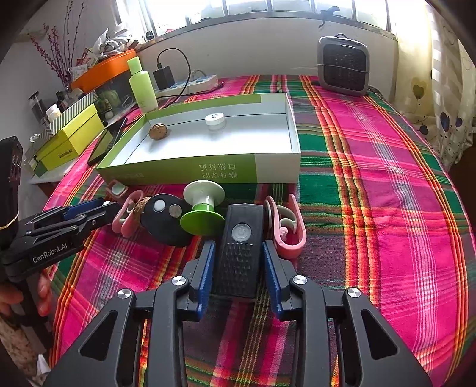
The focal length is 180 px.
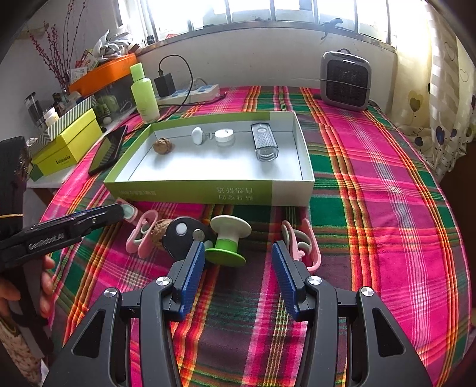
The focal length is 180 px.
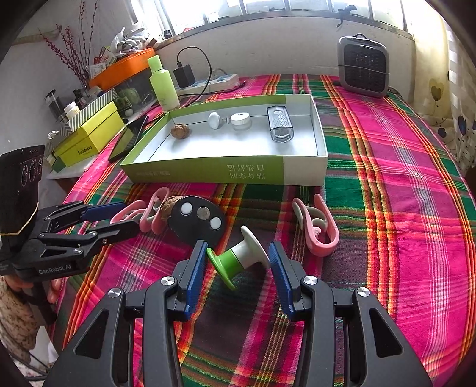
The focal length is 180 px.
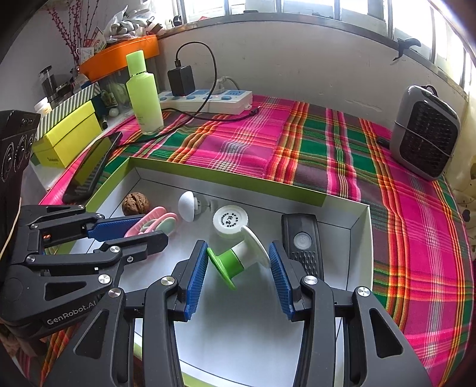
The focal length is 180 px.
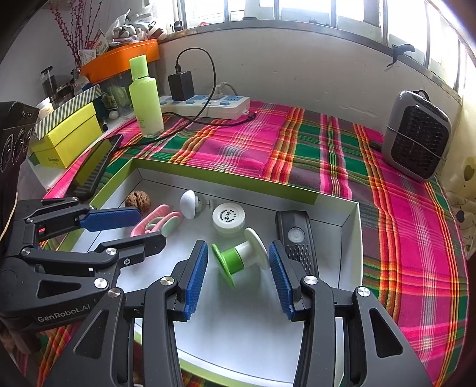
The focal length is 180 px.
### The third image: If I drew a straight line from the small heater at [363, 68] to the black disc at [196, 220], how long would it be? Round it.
~0.41 meters

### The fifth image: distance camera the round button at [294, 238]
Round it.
~0.13 meters

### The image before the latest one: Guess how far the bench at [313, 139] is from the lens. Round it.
~0.24 meters

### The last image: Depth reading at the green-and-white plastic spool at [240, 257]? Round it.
~0.11 meters

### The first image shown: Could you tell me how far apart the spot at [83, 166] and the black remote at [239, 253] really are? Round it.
~0.40 meters

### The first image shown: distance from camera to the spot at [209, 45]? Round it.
~0.45 meters

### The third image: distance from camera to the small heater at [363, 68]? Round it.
~0.23 meters

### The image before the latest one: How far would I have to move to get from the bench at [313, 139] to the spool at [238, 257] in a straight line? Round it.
~0.21 meters

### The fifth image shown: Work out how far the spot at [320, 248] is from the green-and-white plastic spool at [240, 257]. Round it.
~0.07 meters

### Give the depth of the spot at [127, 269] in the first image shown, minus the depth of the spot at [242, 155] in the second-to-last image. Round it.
-0.08 meters

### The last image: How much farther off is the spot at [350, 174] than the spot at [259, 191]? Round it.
~0.05 meters

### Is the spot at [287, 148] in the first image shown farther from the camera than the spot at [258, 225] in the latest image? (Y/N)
Y

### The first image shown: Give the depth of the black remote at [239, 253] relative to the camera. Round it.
~0.11 meters

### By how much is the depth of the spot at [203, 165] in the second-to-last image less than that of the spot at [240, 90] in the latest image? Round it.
0.24 meters

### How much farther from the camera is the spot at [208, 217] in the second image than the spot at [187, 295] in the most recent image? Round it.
0.11 meters

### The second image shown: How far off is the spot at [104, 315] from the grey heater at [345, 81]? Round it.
~0.47 meters

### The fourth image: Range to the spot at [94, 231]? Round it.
~0.11 meters

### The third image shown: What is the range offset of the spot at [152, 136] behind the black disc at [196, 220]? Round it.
~0.12 meters

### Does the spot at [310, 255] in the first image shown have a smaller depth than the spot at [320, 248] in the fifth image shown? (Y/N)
Y

